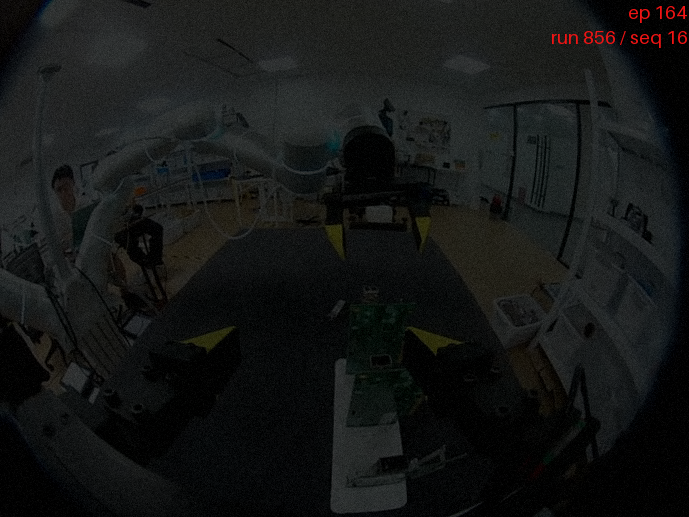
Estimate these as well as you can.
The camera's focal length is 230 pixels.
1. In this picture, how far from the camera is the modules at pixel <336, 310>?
40.7 cm
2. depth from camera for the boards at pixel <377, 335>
22.6 cm
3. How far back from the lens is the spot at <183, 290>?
44.9 cm
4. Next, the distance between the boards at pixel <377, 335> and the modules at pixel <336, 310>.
18.6 cm
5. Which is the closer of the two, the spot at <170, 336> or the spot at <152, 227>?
the spot at <170, 336>
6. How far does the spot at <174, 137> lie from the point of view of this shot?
48.3 cm
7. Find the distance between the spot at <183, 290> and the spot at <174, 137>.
43.4 cm
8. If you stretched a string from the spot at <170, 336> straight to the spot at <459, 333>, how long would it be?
52.5 cm
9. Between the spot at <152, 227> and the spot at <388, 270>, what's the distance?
182.0 cm
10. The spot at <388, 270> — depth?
54.0 cm
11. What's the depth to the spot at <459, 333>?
33.9 cm
